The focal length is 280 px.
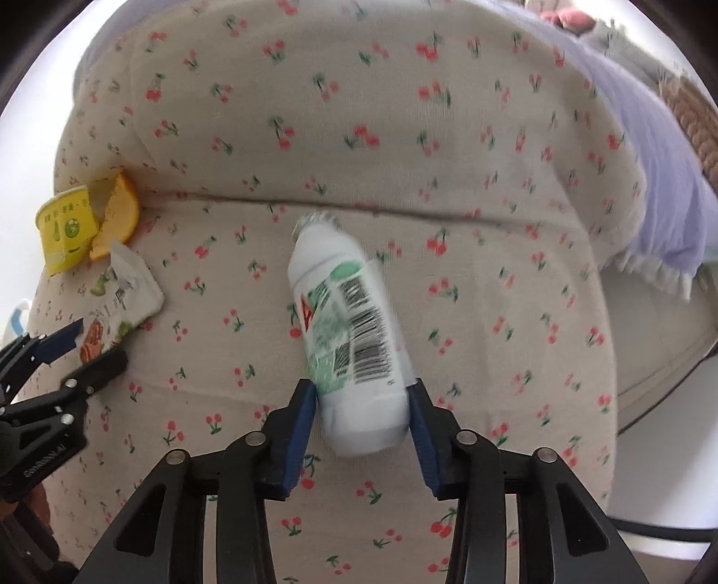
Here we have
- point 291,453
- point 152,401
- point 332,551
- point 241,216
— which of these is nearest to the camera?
point 291,453

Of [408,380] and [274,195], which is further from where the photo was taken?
[274,195]

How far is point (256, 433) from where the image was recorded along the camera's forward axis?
76 millimetres

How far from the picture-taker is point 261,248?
0.16m

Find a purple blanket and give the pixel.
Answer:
(650, 148)

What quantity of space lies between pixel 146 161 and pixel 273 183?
0.325 feet

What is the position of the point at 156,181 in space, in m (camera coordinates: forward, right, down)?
(0.145, -0.151, -0.099)

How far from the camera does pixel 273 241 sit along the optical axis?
0.527ft

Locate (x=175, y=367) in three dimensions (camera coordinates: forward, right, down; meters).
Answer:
(0.135, -0.110, 0.031)

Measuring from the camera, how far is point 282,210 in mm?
161

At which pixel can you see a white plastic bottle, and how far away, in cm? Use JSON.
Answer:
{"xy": [350, 332], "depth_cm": 11.0}

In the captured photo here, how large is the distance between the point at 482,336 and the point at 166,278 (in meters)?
0.20

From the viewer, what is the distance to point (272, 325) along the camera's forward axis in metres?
0.14

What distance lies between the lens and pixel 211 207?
16.6cm

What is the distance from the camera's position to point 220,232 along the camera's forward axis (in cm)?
16.5

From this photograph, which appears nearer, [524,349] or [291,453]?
[291,453]

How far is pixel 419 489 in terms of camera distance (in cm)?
11.5

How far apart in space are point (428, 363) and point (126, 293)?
19.3 centimetres

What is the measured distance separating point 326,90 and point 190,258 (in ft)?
0.44
